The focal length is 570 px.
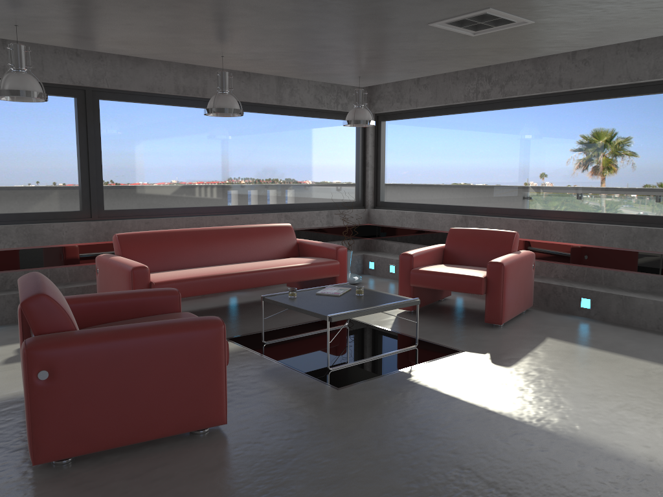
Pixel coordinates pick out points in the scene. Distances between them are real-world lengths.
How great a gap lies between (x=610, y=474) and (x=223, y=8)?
371 centimetres

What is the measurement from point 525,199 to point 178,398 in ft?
17.7

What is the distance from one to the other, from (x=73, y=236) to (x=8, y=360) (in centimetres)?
204

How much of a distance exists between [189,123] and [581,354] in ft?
17.1

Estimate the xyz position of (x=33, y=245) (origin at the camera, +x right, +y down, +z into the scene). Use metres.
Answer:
(-3.18, -0.03, 6.13)

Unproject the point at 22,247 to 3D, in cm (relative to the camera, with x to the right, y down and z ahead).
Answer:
(-326, -1, 606)

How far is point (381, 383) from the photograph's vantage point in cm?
415

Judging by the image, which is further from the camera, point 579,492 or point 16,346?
point 16,346

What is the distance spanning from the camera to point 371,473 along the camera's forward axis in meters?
2.89

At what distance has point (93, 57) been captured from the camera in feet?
20.7

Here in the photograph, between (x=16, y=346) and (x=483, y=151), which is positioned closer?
(x=16, y=346)

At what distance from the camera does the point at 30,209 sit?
6210mm

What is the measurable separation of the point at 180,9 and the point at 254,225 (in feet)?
10.8

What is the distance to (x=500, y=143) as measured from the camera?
7.43m

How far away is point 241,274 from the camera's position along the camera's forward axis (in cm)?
583

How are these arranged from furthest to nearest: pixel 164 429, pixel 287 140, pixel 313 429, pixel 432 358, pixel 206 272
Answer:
pixel 287 140
pixel 206 272
pixel 432 358
pixel 313 429
pixel 164 429

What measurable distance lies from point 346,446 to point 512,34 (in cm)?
352

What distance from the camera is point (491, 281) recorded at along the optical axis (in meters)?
5.63

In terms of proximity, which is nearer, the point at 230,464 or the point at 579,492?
the point at 579,492

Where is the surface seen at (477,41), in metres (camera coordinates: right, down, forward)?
(1.25, -1.78, 4.93)

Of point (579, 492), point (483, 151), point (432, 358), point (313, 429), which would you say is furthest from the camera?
point (483, 151)

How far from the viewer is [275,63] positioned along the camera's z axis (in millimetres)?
5926

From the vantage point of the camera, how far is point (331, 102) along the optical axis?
8.48 metres
